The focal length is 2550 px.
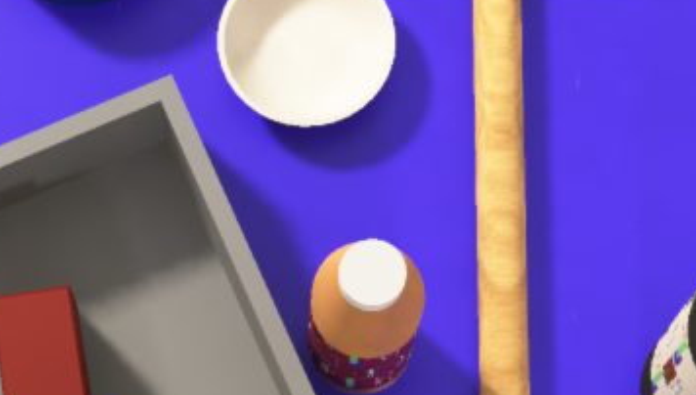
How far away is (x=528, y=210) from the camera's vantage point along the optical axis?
1.319m

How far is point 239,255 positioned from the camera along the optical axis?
1231 millimetres

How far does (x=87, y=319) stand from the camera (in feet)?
4.247

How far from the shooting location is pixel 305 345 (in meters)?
1.298

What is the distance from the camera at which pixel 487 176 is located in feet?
4.260
